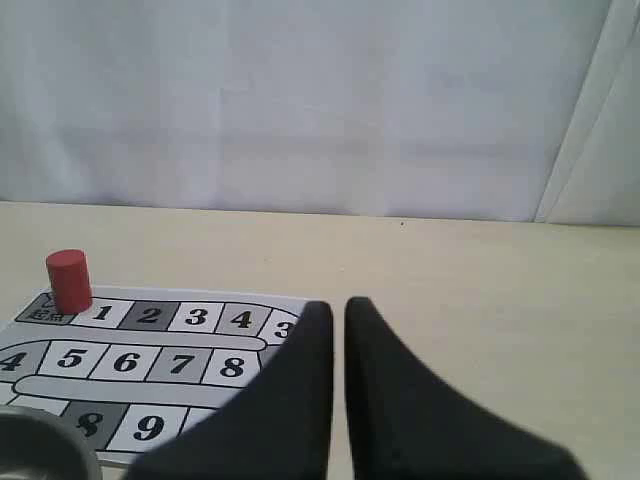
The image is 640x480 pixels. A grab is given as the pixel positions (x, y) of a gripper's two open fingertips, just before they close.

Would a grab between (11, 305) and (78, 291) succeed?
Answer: No

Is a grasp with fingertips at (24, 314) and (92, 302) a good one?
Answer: No

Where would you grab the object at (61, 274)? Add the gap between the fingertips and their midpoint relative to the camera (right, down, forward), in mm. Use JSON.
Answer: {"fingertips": [[38, 290], [101, 277]], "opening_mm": 56, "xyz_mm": [-247, 63, 493]}

